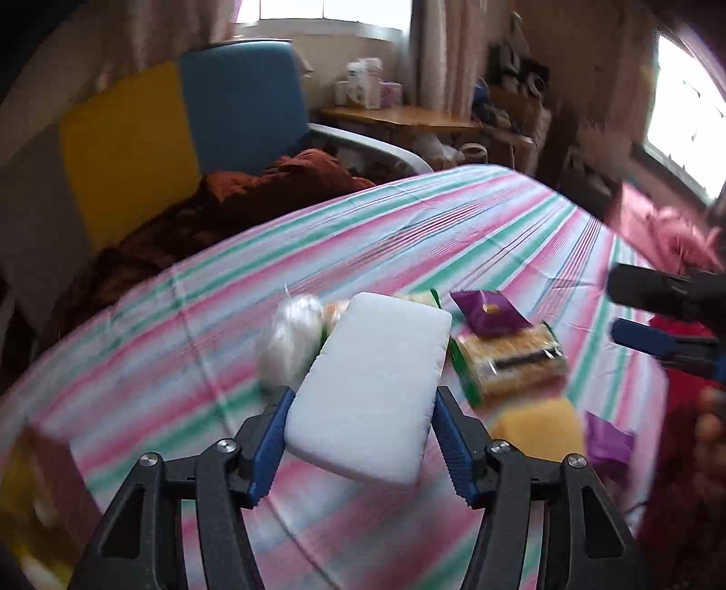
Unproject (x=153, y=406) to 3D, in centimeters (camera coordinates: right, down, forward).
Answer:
(-16.5, 7.0, 16.8)

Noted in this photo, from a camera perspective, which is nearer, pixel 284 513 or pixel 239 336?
pixel 284 513

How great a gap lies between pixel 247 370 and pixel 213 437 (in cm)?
5.9

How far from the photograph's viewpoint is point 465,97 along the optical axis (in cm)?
106.0

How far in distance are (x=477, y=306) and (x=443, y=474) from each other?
0.137 m

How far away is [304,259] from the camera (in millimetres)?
284

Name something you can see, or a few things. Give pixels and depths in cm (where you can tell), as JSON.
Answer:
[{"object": "striped tablecloth", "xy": [409, 236], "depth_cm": 32.0}, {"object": "purple packet", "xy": [488, 311], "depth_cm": 20.6}, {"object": "yellow sponge", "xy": [538, 425], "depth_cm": 13.8}, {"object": "white foam block", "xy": [377, 386], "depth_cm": 11.0}, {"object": "brownish box", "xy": [41, 490]}, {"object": "snack bar", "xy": [508, 359], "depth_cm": 19.1}]

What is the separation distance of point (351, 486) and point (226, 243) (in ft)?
0.963

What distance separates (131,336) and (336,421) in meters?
0.248

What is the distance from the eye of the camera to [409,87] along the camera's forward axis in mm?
1057

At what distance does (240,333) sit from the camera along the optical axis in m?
0.219

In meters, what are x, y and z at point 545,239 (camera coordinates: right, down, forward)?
(0.283, -0.120, 0.347)

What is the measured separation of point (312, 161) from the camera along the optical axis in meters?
0.379

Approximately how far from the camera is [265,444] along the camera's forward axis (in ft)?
0.244

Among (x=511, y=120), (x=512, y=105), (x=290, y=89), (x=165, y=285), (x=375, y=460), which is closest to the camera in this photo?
(x=375, y=460)

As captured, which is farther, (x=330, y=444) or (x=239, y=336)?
(x=239, y=336)

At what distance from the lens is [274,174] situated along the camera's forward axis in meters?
0.395

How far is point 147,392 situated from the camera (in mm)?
174
